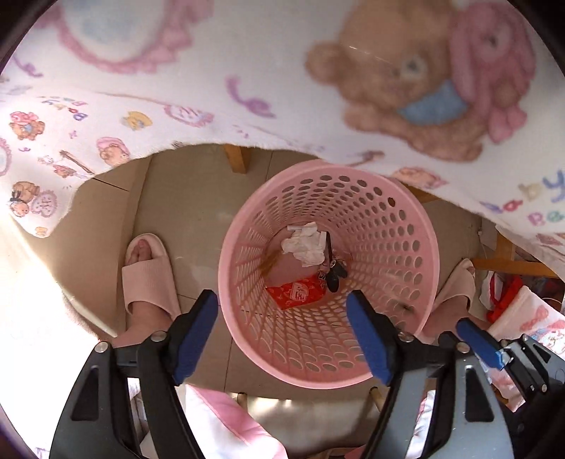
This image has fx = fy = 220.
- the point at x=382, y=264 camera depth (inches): 12
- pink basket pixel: x=420, y=268
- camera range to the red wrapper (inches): 14
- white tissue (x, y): x=305, y=243
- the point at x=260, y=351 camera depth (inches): 8
